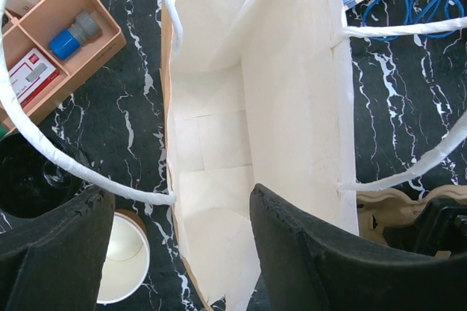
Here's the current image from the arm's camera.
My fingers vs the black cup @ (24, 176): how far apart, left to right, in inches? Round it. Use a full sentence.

The arm's lateral step to align the jaws with the black cup @ (24, 176) is 7 in to the left.

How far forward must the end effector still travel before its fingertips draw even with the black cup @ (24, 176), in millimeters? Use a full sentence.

The approach depth from the fingertips to the black cup @ (24, 176) is about 132 mm.

